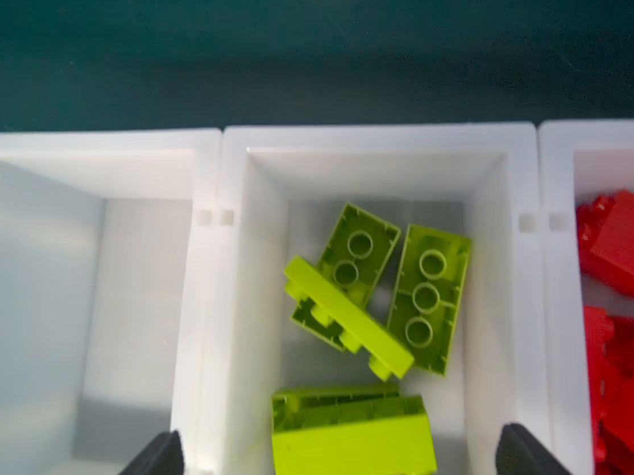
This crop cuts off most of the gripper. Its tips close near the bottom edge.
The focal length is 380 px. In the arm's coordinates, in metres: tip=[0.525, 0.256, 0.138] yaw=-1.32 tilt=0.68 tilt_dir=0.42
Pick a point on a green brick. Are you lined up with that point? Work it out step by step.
Green brick: at (340, 444)
Going straight down, the gripper lands at: (355, 412)
Offset right in the image ≈ -0.006 m
Offset up in the image ≈ -0.011 m
Image right, in the arm's axes = (cos(yaw), sin(yaw)) = (cos(-1.32), sin(-1.32)) = (0.248, -0.969)
Image up, in the arm's axes = (-sin(yaw), cos(yaw)) = (0.969, 0.248)
Move = offset right × image right + offset up × image up = -0.006 × (0.248, -0.969) + (-0.011) × (0.969, 0.248) = (-0.012, 0.003) m
Goal = tip + move = (0.525, 0.256) + (-0.012, 0.003) = (0.513, 0.259) m
Distance to move = √((-0.012)² + 0.003²) = 0.012 m
Lined up (within 0.02 m)? 0.012 < 0.02, so yes
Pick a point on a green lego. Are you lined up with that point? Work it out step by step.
Green lego: at (427, 295)
Going straight down, the gripper lands at: (355, 412)
Offset right in the image ≈ 0.035 m
Offset up in the image ≈ 0.047 m
Image right, in the arm's axes = (cos(yaw), sin(yaw)) = (cos(-1.32), sin(-1.32)) = (0.248, -0.969)
Image up, in the arm's axes = (-sin(yaw), cos(yaw)) = (0.969, 0.248)
Move = offset right × image right + offset up × image up = 0.035 × (0.248, -0.969) + 0.047 × (0.969, 0.248) = (0.054, -0.022) m
Goal = tip + move = (0.525, 0.256) + (0.054, -0.022) = (0.579, 0.234) m
Distance to move = √(0.054² + (-0.022)²) = 0.058 m
Lined up (within 0.02 m)? 0.058 ≥ 0.02, so no
